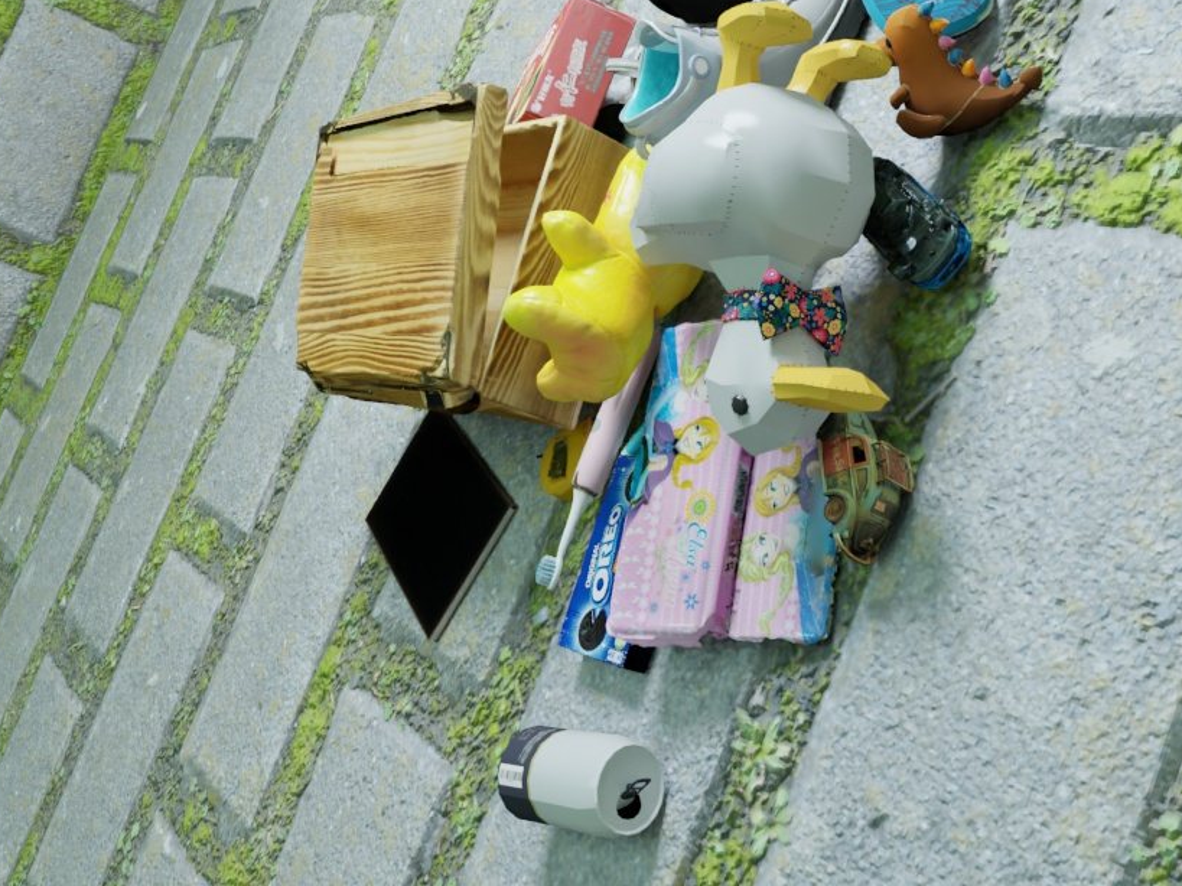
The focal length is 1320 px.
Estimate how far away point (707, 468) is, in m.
0.87
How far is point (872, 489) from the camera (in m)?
0.79
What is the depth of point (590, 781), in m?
0.85
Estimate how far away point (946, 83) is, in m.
0.81
